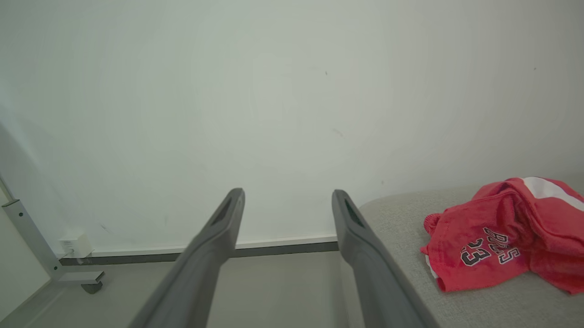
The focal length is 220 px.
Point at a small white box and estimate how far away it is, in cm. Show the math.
Position in the image: (74, 243)
Edge pixels: (64, 251), (88, 240)
Size in the image = √((88 - 64)² + (251 - 240)²) = 26 px
Real size ≈ 9.4 cm
Distance from the camera = focal length · real size / size in the image = 220 · 9.4 / 26 = 79.5 cm
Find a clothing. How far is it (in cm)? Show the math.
Position in the image: (508, 233)
Edge pixels: (502, 282), (503, 181)
Size in the image = √((503 - 502)² + (282 - 181)²) = 101 px
Real size ≈ 10.8 cm
Distance from the camera = focal length · real size / size in the image = 220 · 10.8 / 101 = 23.5 cm
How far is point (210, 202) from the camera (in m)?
0.757
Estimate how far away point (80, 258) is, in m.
0.847
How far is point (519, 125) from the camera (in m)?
0.591
